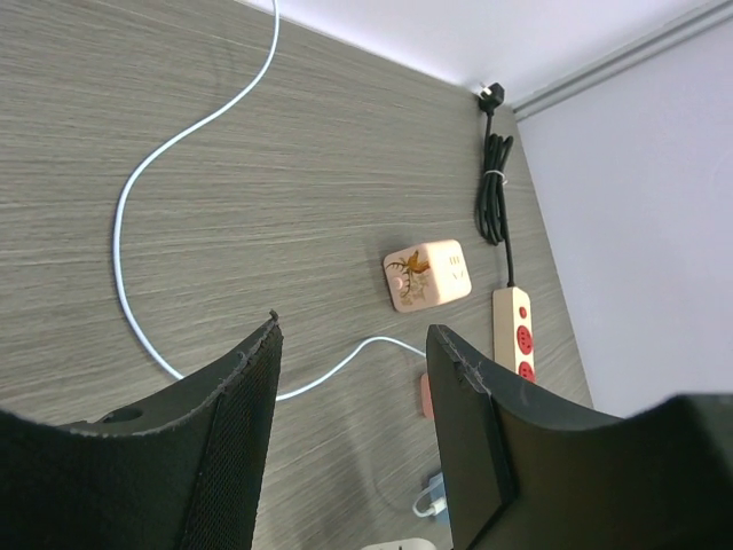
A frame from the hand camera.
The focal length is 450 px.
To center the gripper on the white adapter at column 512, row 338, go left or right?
Right

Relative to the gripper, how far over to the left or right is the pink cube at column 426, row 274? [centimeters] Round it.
6 centimeters to the right

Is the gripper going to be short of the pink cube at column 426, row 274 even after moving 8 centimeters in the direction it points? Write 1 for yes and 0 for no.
1

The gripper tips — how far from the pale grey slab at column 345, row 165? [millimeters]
Roughly 308 millimeters

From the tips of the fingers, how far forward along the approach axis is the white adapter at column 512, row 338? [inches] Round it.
Roughly 8 inches

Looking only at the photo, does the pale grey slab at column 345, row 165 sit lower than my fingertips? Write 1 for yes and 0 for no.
0

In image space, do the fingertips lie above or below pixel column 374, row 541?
Above

